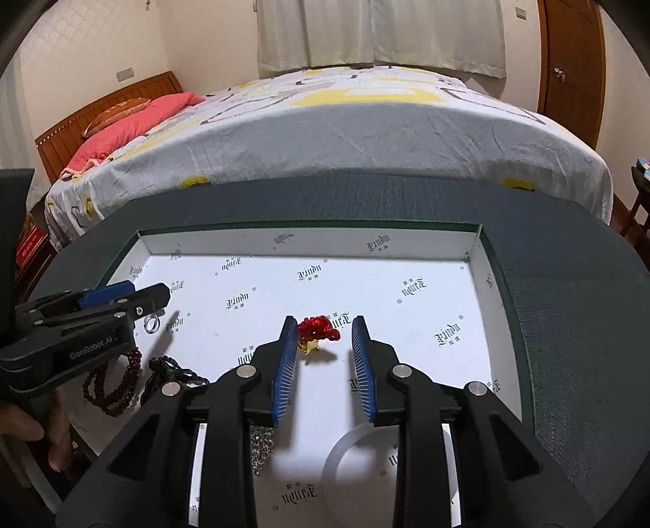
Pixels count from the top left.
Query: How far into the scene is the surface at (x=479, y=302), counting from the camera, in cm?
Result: ~14.7 cm
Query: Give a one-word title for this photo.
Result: Jewelry
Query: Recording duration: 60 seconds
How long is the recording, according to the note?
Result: The recording is 60 seconds long.
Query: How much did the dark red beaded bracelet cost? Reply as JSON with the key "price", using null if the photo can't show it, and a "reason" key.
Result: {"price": null, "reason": "The photo does not show what the bracelet cost."}
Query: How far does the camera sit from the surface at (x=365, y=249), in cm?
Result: ~18.5 cm
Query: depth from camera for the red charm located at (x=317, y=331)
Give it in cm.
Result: ~12.5 cm
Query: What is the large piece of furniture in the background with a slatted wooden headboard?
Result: A bed
